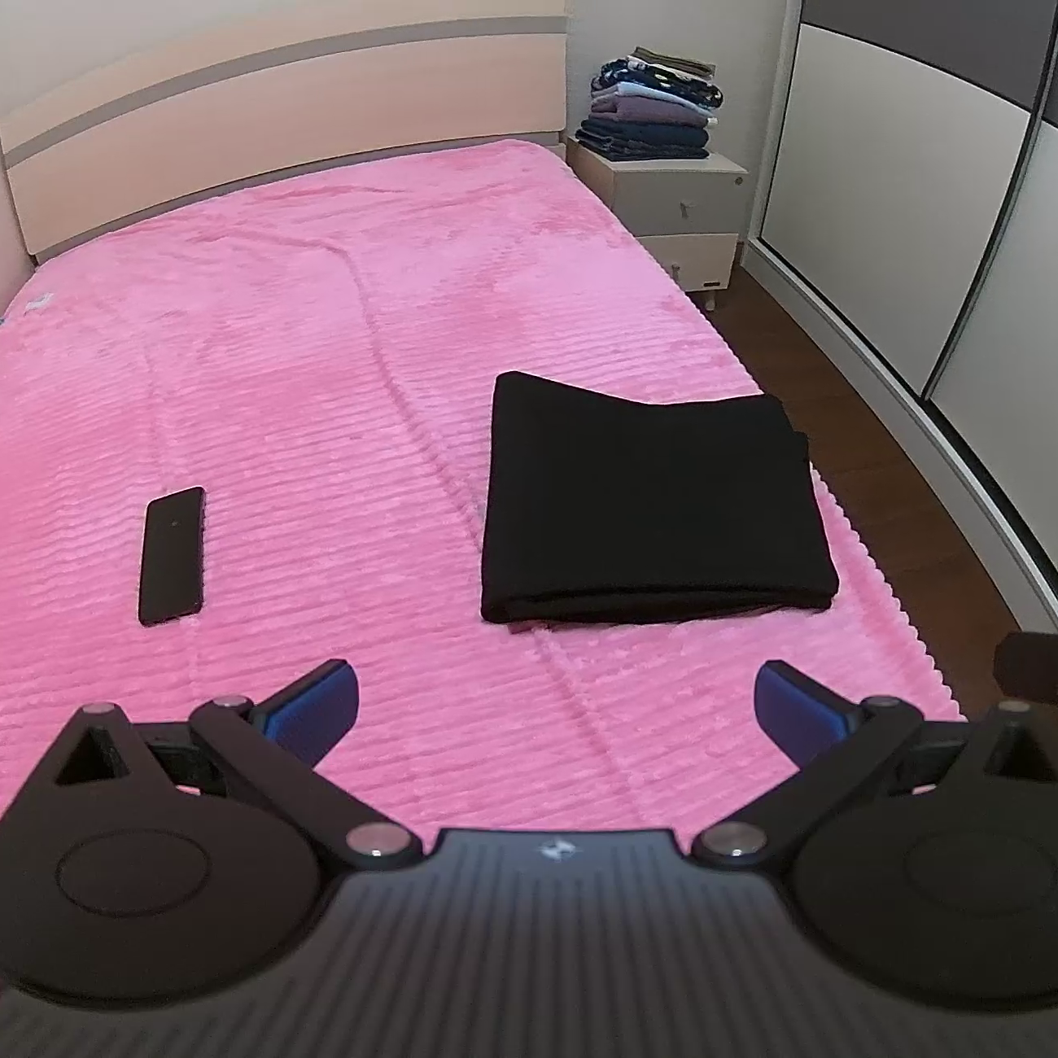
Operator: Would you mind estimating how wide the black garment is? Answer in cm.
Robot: 32.7
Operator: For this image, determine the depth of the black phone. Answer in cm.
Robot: 54.2
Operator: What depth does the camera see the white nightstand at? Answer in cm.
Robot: 139.6
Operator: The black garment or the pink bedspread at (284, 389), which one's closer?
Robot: black garment
